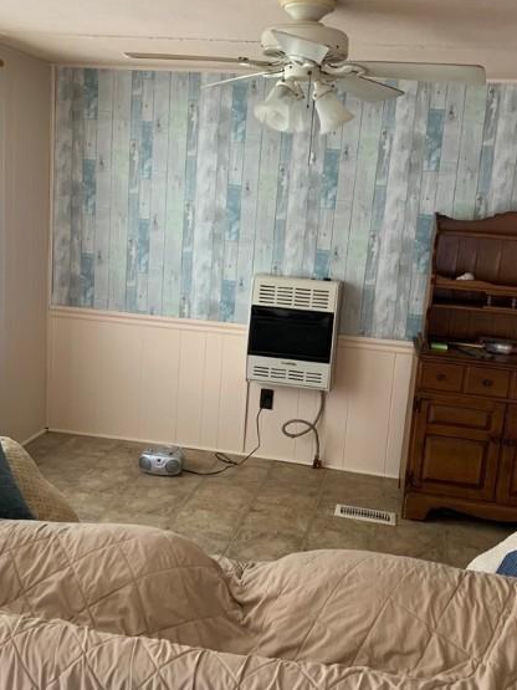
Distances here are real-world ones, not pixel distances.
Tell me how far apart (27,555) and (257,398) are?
2975 millimetres

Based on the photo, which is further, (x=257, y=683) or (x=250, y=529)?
(x=250, y=529)

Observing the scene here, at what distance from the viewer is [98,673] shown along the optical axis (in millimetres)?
1144

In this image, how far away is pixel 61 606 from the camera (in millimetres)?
1319

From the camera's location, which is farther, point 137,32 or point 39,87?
point 39,87

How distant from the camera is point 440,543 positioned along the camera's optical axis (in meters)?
3.45

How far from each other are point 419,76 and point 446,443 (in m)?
1.86

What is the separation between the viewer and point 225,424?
4408 mm

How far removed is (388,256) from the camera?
4012 mm

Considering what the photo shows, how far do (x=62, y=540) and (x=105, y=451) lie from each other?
9.77ft

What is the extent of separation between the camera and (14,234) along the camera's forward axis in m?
4.00

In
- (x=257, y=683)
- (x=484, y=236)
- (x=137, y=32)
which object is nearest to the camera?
(x=257, y=683)

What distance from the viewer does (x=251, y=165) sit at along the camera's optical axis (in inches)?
161

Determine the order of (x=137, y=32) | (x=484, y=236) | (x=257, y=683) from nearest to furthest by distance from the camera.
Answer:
(x=257, y=683), (x=137, y=32), (x=484, y=236)

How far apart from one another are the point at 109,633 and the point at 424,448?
262 cm

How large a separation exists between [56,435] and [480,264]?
2.87 meters

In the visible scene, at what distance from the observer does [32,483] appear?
2.16 meters

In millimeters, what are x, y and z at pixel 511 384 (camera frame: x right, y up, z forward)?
(1269, -198, 3467)

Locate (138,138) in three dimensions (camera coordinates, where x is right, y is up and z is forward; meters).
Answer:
(-0.73, 1.26, 4.17)

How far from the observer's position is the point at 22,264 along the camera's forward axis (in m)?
4.12

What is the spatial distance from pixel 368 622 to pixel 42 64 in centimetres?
385

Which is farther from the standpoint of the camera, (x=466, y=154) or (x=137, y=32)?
(x=466, y=154)

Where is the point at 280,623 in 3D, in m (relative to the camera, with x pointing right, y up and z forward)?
(0.04, -0.52, 1.32)
